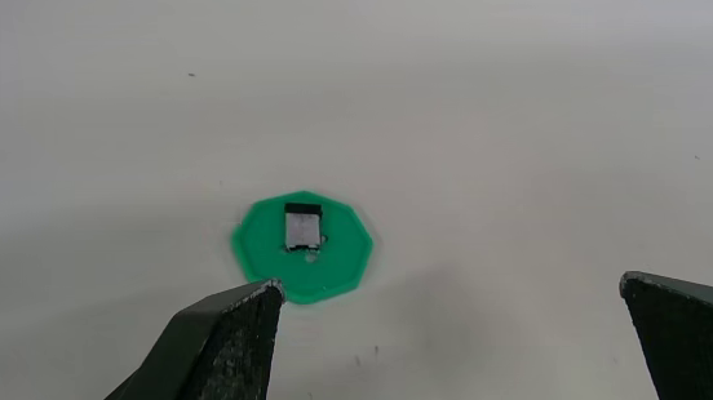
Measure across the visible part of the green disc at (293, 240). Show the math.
Physical size ≈ 4.7 cm
Edges: (246, 217), (362, 275)
Apparent size = √((362 - 246)² + (275 - 217)²) = 130 px
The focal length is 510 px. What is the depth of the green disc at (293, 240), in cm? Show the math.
Depth = focal length · physical size / apparent size = 510 · 4.7 / 130 = 18.4 cm
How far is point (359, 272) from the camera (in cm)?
17.7
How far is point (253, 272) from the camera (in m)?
0.167
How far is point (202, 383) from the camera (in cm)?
6.5
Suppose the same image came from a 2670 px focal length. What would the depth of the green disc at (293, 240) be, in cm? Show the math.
Depth = focal length · physical size / apparent size = 2670 · 4.7 / 130 = 96.5 cm
